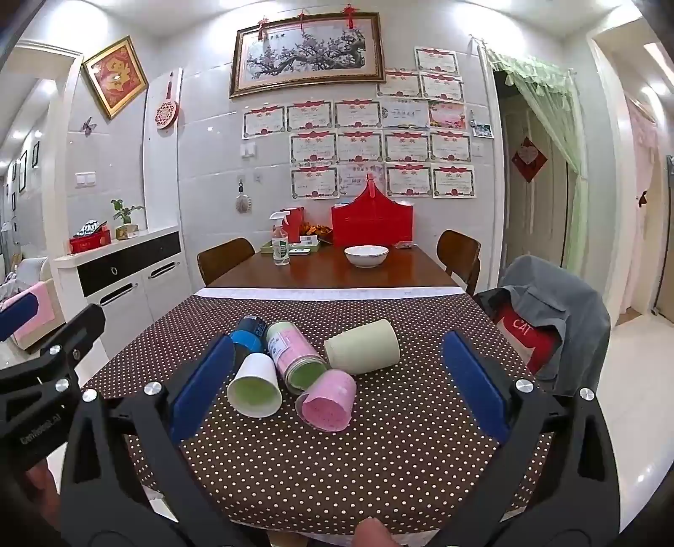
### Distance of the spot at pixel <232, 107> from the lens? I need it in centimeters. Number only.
135.4

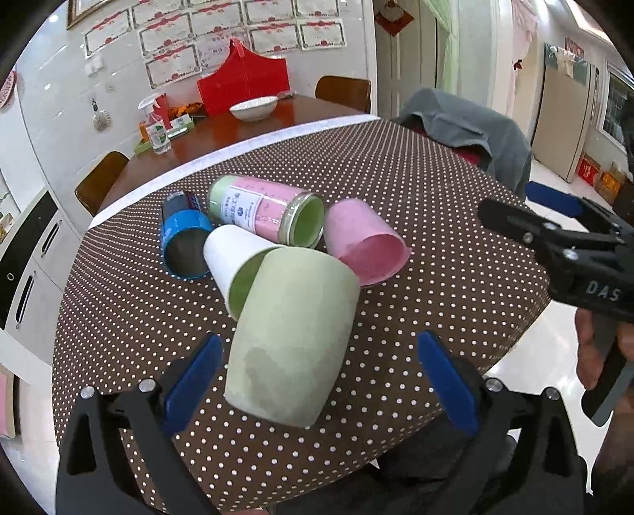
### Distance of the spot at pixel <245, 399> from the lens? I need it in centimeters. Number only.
11.3

